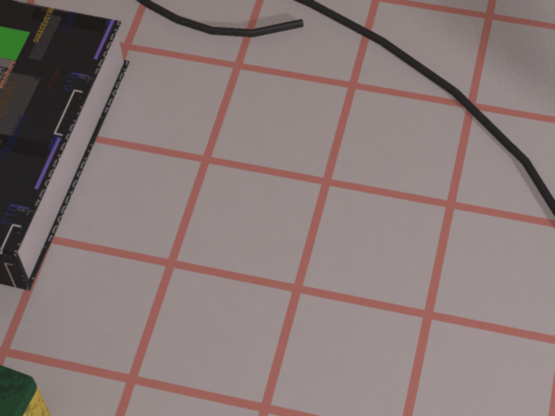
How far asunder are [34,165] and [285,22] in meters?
0.135

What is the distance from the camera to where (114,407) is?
452mm

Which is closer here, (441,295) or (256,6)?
(441,295)

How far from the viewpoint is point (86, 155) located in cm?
51.3

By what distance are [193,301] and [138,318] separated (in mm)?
22

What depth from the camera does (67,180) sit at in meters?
0.501

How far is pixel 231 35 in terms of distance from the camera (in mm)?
544

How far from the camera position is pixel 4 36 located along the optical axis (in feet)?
1.691

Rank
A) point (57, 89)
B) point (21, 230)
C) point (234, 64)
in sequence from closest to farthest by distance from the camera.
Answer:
1. point (21, 230)
2. point (57, 89)
3. point (234, 64)

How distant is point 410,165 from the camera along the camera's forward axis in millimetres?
506

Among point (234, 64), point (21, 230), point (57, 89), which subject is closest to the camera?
point (21, 230)

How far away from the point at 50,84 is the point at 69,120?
0.021 metres

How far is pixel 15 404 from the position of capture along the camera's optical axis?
1.378 ft

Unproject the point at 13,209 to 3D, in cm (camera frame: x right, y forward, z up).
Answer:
(-10.0, 46.8, 0.0)

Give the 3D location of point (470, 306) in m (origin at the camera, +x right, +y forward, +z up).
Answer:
(0.073, 0.470, -0.037)

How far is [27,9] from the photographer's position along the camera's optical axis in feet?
1.716

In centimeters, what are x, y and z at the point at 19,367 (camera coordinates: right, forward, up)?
(-9.7, 46.3, -6.0)

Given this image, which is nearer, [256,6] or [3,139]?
[3,139]

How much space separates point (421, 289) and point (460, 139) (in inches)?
2.91

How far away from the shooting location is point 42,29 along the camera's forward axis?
1.695 feet

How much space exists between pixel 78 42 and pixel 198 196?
0.082 m

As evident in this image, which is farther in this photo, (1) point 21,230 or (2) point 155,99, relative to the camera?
(2) point 155,99
